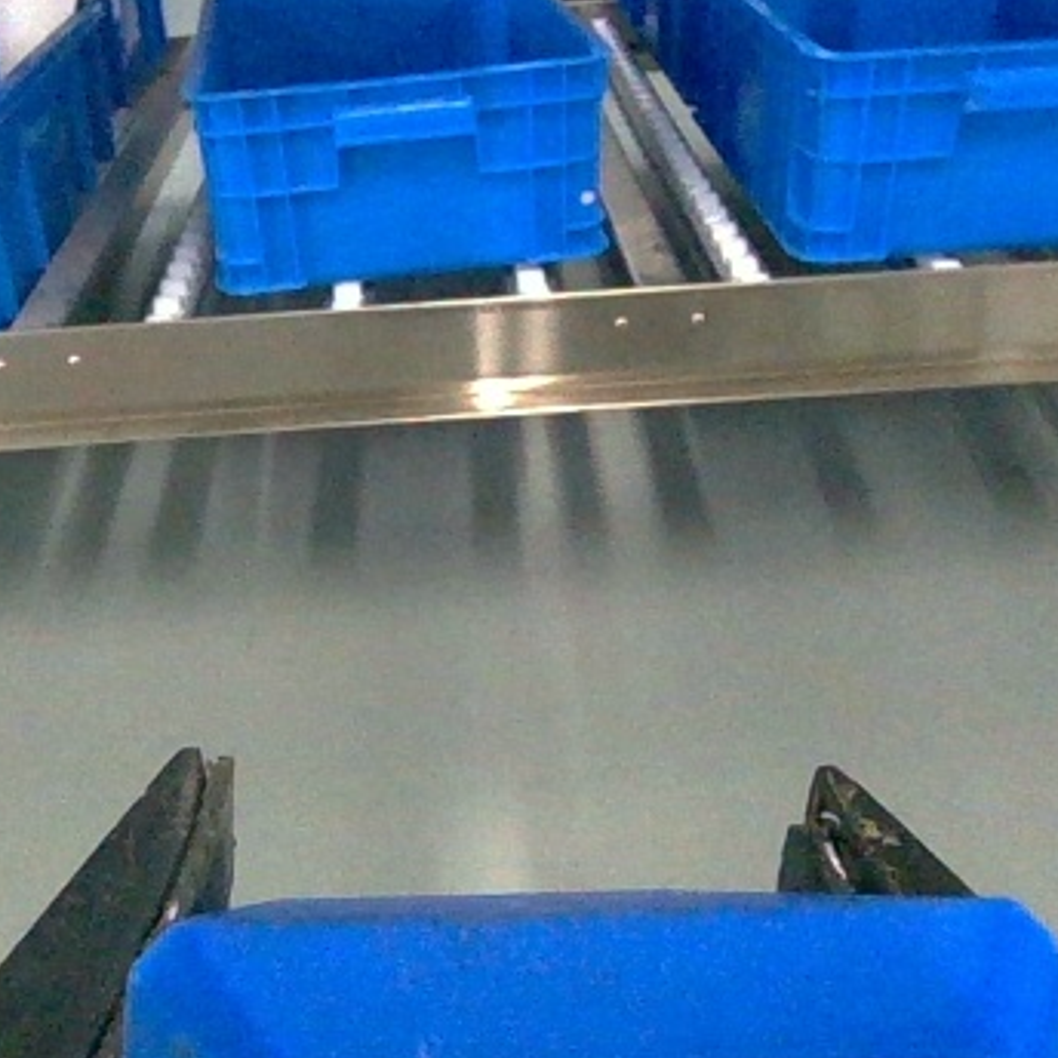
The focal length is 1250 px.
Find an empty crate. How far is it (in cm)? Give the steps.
Position in the image: (404, 130)
Edges: (200, 144), (597, 99)
Span in the image = √((597 − 200)² + (144 − 99)²) = 400 px
Actual span ≈ 30.4 cm
Distance = focal length × actual span ÷ span in the image = 1250 × 30.4 ÷ 400 = 95.0 cm
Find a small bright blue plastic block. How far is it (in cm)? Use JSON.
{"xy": [613, 1047], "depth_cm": 5.9}
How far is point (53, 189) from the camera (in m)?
1.10
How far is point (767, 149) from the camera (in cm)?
103.9
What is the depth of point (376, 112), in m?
0.93
